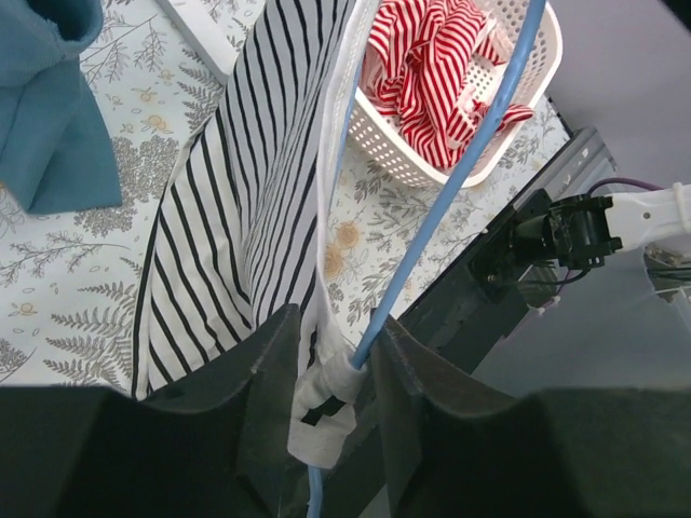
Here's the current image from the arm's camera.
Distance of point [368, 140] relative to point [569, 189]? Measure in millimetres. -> ~396 mm
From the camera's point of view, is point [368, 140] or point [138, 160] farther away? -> point [368, 140]
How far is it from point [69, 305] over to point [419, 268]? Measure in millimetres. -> ~373 mm
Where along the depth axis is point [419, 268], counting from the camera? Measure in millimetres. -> ~527 mm
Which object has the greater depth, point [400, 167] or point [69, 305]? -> point [400, 167]
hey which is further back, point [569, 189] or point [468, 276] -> point [569, 189]
